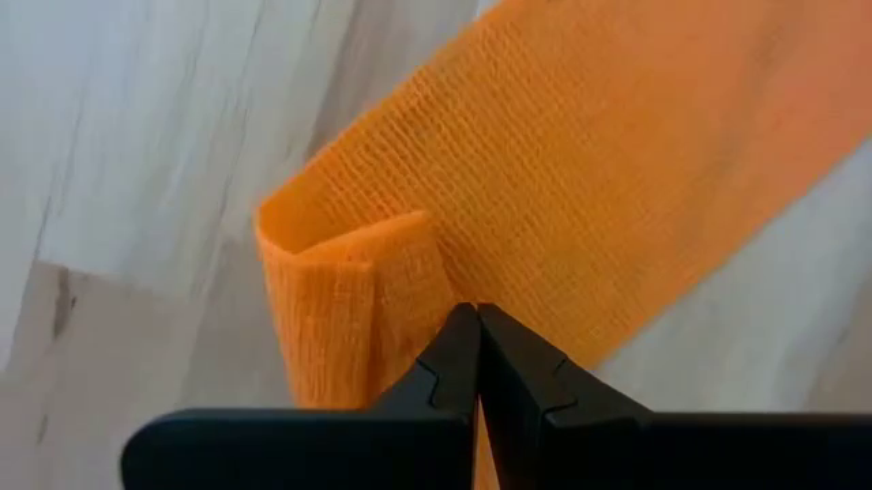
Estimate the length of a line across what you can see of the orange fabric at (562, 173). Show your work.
Actual size ≈ 9.3 cm
Opposite edges: (454, 41), (667, 303)
Apparent size = √((667 - 454)² + (303 - 41)²) = 338 px
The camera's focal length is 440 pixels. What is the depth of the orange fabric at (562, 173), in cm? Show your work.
Depth = focal length · actual size / apparent size = 440 · 9.3 / 338 = 12.1 cm
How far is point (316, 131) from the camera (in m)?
0.109
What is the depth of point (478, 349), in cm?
7.9
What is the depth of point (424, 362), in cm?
7.3
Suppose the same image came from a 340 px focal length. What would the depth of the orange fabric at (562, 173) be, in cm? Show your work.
Depth = focal length · actual size / apparent size = 340 · 9.3 / 338 = 9.4 cm
